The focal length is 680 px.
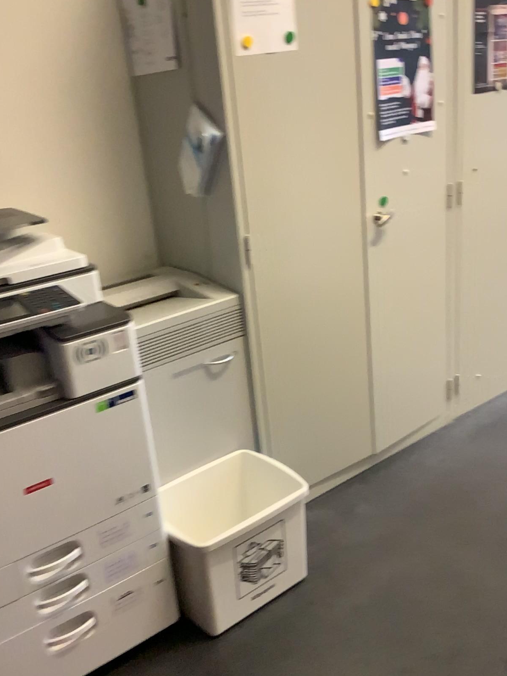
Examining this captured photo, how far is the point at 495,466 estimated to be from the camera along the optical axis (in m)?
2.52

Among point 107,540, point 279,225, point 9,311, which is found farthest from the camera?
point 279,225

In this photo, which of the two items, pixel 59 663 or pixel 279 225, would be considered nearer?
pixel 59 663

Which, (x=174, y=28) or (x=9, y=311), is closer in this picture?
(x=9, y=311)

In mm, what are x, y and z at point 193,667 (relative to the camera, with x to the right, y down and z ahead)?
(-155, 852, 1784)

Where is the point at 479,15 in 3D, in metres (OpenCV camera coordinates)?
(0.83, -1.18, 2.44)

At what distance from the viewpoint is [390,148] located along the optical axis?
2.27 meters

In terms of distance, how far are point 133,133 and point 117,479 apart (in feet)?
3.79

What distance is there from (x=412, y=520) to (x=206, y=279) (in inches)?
41.2

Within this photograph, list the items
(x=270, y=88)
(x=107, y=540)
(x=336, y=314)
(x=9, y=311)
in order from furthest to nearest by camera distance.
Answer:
(x=336, y=314)
(x=270, y=88)
(x=107, y=540)
(x=9, y=311)

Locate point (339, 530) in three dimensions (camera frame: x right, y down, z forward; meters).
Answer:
(0.28, 0.63, 2.26)

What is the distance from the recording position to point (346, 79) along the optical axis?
2071 millimetres

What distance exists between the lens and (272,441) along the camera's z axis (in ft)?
7.44

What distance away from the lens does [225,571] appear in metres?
1.83

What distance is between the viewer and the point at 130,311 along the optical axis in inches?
75.1

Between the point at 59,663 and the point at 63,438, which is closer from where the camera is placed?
the point at 63,438

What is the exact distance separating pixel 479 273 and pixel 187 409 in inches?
57.8

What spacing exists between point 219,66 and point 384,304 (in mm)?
1032

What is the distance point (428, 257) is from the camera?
8.33 ft

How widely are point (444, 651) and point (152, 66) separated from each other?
1805mm

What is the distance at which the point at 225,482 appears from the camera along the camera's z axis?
2134 millimetres

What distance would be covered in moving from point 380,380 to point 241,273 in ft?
2.58

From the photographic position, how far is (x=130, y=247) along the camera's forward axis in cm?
231
